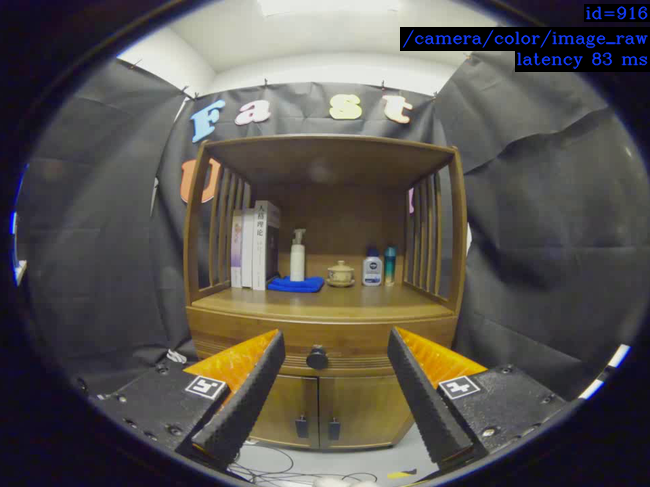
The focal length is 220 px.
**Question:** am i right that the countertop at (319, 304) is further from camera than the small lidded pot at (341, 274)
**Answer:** no

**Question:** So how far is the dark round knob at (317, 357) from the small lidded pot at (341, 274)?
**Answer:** about 36.1 centimetres

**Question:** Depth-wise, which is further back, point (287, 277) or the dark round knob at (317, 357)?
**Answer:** point (287, 277)

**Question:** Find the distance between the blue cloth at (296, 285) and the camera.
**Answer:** about 58.8 centimetres

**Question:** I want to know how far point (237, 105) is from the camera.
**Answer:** about 112.0 centimetres

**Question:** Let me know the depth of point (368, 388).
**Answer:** about 33.7 centimetres

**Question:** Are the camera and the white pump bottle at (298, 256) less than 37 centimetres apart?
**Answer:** no

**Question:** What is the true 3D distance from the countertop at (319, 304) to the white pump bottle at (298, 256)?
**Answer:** about 25.0 centimetres

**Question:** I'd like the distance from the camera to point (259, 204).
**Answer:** about 57.3 centimetres

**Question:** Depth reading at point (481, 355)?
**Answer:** about 67.5 centimetres

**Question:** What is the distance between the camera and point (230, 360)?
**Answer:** about 9.4 centimetres

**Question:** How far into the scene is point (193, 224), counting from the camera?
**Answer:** about 39.8 centimetres

